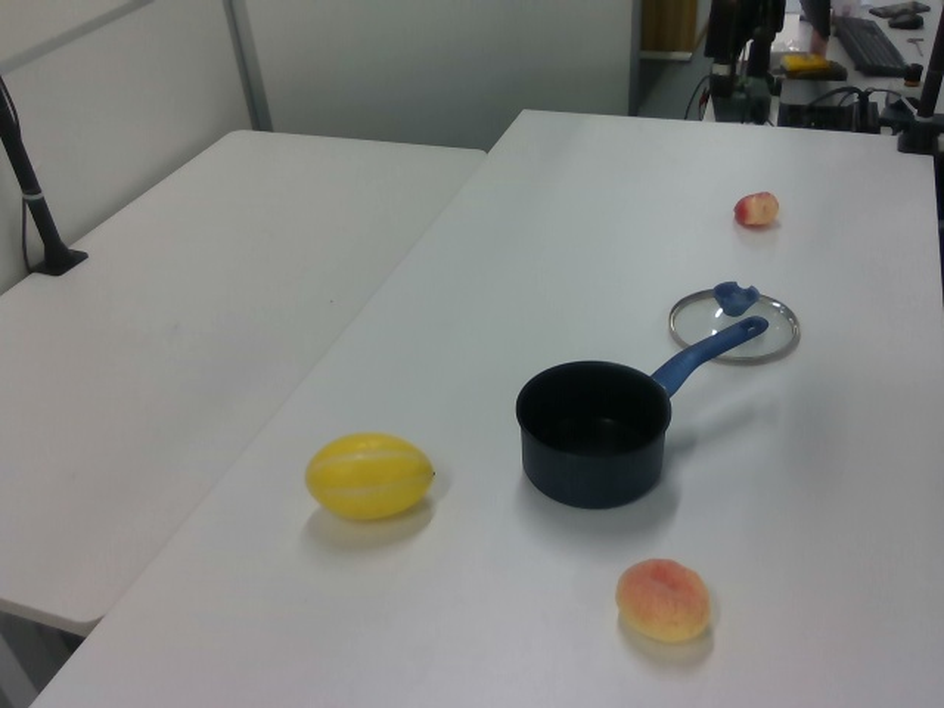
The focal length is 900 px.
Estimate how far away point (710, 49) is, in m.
0.935
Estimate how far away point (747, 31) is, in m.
0.937
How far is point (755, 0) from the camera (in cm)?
94.1
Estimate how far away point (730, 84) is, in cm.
96.1
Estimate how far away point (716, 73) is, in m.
0.958
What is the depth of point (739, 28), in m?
0.951
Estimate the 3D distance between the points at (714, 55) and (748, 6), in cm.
6.1
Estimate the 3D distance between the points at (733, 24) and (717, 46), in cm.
3.8
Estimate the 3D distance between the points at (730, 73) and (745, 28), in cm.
4.5
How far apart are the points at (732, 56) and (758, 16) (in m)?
0.051
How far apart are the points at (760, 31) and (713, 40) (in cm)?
11.6
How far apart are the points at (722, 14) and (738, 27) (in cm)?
4.6
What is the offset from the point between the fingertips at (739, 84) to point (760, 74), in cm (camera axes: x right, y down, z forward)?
3.1, -1.9, 2.4
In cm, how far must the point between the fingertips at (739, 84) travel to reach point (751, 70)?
4.4
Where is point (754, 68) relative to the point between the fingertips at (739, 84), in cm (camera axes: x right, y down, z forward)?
2.4, -2.6, 2.5
